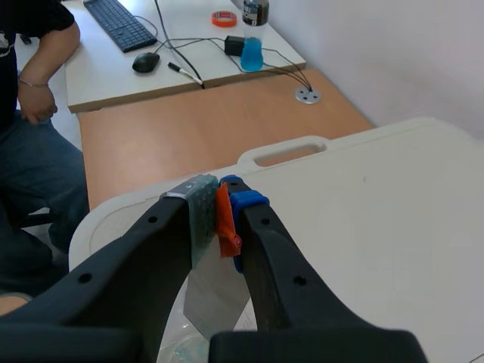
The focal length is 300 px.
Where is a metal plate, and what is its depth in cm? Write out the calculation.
Position in the image: (306, 96)
Opposite edges: (296, 96), (320, 96)
Size in pixels = 320 - 296 = 24 px
Real size: about 6.8 cm
Depth = focal length * real size / size in pixels = 300 * 6.8 / 24 = 85.0 cm
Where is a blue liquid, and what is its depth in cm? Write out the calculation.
Position in the image: (251, 60)
Opposite edges: (251, 38), (251, 71)
Size in pixels = 71 - 38 = 33 px
Real size: about 8.9 cm
Depth = focal length * real size / size in pixels = 300 * 8.9 / 33 = 80.9 cm
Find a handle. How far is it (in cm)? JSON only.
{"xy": [316, 144], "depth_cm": 40.4}
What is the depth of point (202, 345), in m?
0.239
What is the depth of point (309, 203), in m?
0.336
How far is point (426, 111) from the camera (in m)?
0.621
